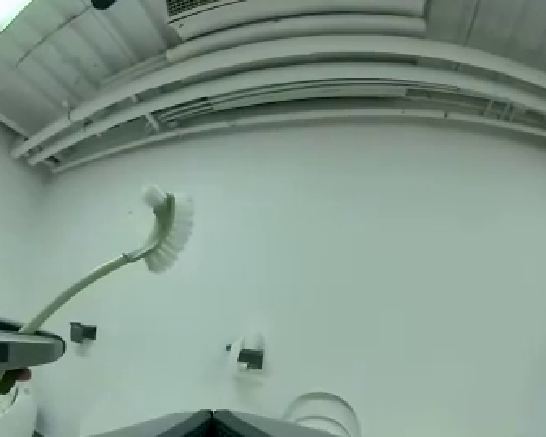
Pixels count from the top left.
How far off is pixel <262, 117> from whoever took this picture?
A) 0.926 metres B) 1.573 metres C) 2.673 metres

B) 1.573 metres

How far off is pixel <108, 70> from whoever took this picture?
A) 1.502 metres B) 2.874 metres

A) 1.502 metres

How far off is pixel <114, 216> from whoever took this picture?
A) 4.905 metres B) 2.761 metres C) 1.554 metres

C) 1.554 metres

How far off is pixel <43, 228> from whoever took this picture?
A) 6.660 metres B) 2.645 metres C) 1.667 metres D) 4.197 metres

C) 1.667 metres

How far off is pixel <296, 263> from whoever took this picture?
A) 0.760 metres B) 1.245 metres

B) 1.245 metres

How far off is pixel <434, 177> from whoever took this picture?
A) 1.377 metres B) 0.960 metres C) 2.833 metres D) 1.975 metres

A) 1.377 metres

